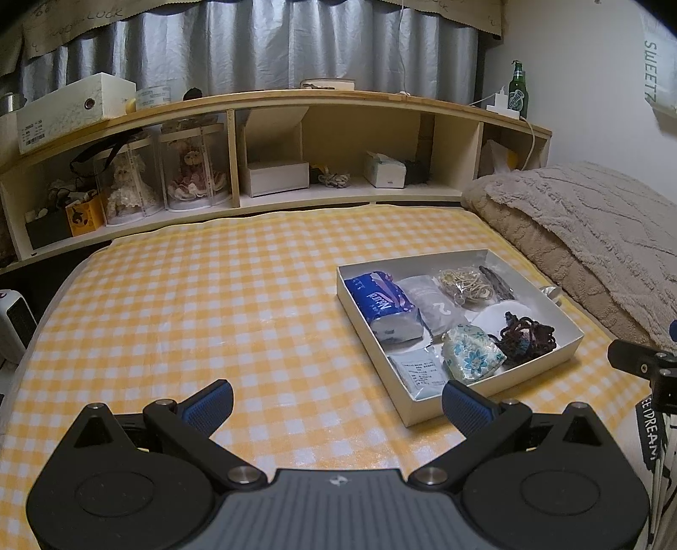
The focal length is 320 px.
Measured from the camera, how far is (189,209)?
2.478 feet

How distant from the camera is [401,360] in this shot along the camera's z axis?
0.387 metres

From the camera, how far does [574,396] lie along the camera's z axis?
1.054ft

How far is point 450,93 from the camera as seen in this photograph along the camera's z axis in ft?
3.432

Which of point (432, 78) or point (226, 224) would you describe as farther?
point (432, 78)

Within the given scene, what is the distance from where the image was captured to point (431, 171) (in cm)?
110.6

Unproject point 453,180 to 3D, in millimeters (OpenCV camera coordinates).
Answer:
(385, -326, 985)

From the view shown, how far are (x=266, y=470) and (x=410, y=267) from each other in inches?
15.80

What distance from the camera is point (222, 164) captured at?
2.491 ft

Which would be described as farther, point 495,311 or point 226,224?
point 226,224

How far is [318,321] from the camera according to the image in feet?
1.529

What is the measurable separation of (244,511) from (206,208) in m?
0.808

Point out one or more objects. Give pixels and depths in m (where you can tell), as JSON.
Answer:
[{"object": "grey pouch", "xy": [432, 304], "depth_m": 0.465}, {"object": "white heater", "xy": [14, 322]}, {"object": "wooden headboard shelf", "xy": [275, 105], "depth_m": 0.654}, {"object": "blue tissue pack", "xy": [387, 306], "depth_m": 0.398}, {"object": "floral pouch", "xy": [472, 354], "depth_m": 0.347}, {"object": "folded beige blanket", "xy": [593, 236], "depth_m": 0.515}]

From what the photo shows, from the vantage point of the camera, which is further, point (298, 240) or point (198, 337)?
point (298, 240)

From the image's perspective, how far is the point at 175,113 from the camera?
0.585 m

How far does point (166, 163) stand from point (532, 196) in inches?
37.26

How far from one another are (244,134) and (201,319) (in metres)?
0.566

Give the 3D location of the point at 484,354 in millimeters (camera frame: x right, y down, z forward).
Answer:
(173, 90, 335)
